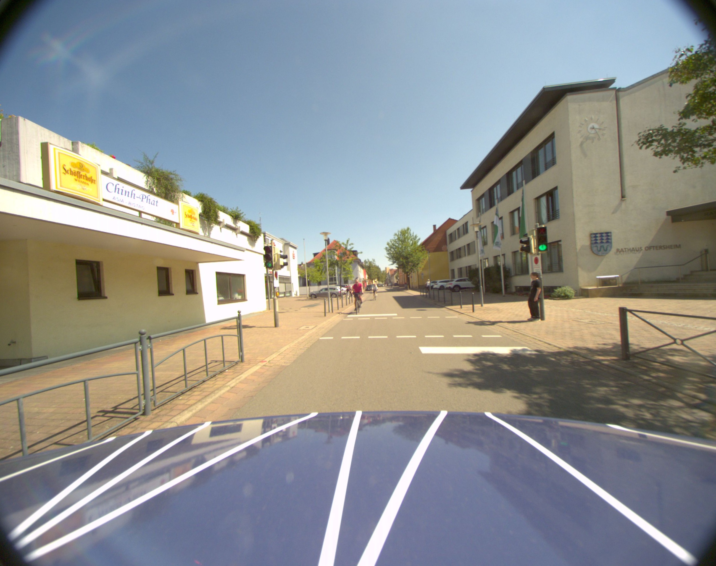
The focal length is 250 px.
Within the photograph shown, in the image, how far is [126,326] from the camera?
7.39 m

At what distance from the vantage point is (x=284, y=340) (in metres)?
7.52

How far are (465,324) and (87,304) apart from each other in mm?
11328

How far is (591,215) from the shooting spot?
13.8 metres

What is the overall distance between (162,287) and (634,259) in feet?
73.6

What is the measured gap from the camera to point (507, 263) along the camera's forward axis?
70.1 feet

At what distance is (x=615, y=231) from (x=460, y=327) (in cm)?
1207

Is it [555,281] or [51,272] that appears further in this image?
[555,281]

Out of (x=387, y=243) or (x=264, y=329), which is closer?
(x=264, y=329)

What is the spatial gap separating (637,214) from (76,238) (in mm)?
22398

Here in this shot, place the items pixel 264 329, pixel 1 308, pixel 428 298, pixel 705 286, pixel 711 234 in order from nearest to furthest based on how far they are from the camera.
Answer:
pixel 1 308, pixel 264 329, pixel 705 286, pixel 711 234, pixel 428 298

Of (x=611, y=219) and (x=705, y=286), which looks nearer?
(x=705, y=286)

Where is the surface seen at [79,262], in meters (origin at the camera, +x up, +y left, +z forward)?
(0.57, 7.01, 6.29)

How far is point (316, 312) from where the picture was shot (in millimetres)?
15721

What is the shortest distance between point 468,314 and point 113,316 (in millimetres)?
13140

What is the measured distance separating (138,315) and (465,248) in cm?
3974

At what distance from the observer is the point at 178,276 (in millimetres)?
9504

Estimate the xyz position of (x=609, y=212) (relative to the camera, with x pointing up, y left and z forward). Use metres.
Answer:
(3.97, -13.59, 13.67)

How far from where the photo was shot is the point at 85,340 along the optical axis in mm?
6326

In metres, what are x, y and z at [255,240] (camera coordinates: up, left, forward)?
(2.81, 6.41, 15.52)

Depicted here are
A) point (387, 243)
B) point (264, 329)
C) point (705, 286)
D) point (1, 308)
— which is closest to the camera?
point (1, 308)

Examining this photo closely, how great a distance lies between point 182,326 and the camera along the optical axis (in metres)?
9.52

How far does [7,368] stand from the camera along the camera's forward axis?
17.3 feet
